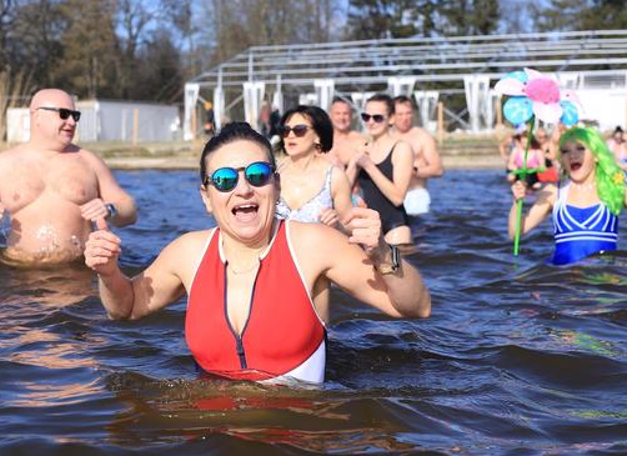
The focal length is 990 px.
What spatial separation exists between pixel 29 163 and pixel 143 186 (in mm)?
11192

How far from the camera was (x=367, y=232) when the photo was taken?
3545 millimetres

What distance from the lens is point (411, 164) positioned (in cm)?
843

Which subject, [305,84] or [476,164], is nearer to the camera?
[476,164]

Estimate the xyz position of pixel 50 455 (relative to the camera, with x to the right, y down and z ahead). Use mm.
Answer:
(-982, 850, 3723)

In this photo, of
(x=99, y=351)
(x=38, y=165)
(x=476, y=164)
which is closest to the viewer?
(x=99, y=351)

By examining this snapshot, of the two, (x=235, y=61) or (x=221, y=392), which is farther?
(x=235, y=61)

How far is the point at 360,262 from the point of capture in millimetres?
4043

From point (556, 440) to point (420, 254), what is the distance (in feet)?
18.0

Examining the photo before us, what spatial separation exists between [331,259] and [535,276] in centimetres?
407

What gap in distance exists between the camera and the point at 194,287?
4176 mm

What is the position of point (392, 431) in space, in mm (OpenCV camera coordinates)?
(316, 812, 3943)

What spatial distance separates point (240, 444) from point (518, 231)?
4.74 meters

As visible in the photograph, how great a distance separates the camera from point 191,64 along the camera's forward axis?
202ft

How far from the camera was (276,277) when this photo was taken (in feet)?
13.3

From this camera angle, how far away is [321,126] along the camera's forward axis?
6.67 meters

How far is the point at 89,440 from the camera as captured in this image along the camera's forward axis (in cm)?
386

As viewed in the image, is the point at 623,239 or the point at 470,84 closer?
the point at 623,239

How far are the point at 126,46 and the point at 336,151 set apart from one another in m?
52.2

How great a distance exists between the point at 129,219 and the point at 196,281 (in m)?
3.32

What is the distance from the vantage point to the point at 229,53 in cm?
5956

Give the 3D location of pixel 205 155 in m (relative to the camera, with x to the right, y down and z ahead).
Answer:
(-0.44, -0.29, 4.01)

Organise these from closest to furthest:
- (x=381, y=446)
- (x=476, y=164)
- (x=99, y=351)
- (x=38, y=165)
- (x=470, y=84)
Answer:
1. (x=381, y=446)
2. (x=99, y=351)
3. (x=38, y=165)
4. (x=476, y=164)
5. (x=470, y=84)
